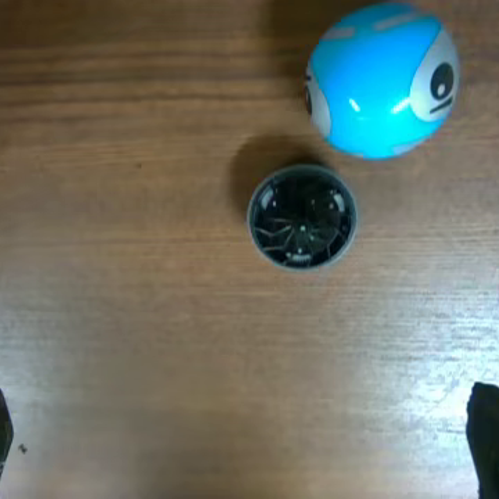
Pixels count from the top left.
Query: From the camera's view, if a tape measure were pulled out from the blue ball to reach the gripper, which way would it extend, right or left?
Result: left
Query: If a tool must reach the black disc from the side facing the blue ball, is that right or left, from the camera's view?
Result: right
